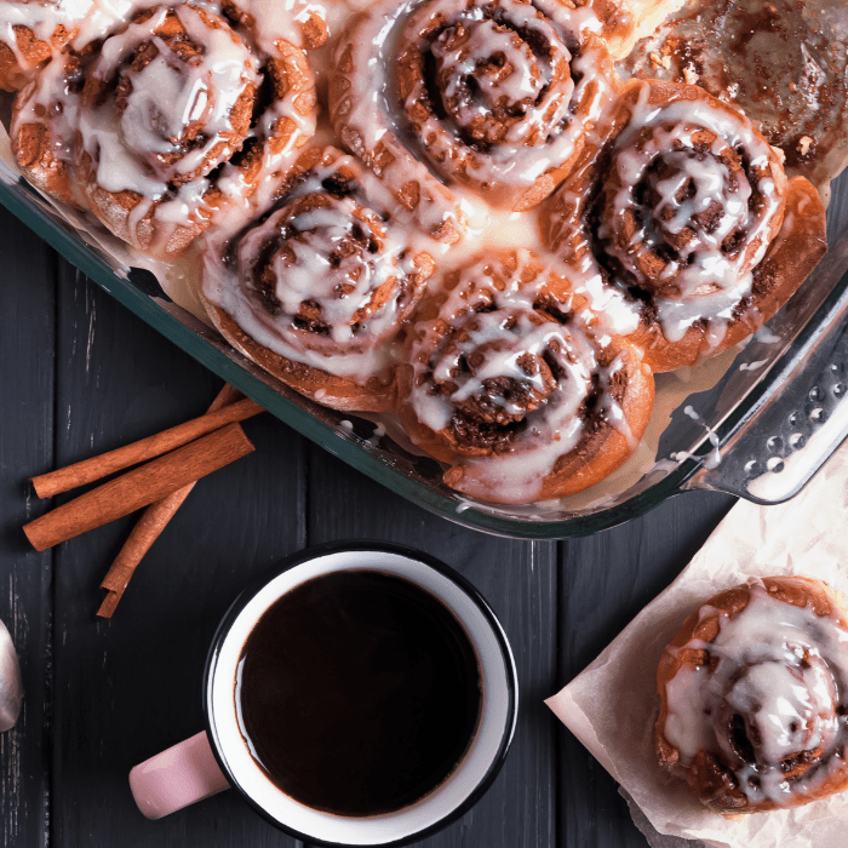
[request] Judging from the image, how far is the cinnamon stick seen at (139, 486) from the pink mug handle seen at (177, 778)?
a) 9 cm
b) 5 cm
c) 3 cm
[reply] a
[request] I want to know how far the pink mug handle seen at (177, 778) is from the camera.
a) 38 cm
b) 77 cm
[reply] a
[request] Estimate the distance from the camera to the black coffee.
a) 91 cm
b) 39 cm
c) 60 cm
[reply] b
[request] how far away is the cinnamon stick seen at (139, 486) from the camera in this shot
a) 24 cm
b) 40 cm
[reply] b
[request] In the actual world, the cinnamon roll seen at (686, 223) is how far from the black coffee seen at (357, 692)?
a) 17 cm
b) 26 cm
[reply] a
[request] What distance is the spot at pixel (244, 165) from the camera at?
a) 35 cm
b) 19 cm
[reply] a
